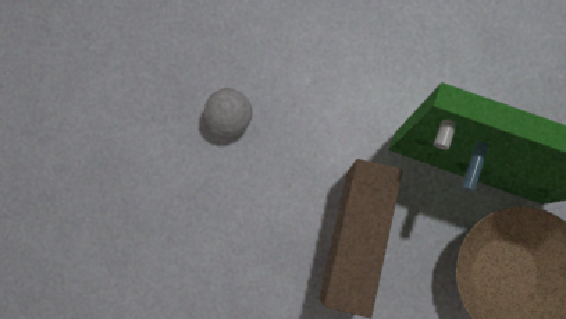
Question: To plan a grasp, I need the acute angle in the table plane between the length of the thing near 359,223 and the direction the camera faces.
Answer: 16°

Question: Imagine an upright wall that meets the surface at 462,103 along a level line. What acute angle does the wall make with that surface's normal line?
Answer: 0°

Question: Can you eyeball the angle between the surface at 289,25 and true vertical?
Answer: 90°

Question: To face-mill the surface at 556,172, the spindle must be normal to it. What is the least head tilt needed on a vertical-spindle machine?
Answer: 90°

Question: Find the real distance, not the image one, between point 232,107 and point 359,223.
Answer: 19.7 centimeters

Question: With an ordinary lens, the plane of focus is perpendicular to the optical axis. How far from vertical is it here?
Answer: 80°

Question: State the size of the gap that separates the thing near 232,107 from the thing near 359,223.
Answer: 13.2 centimeters

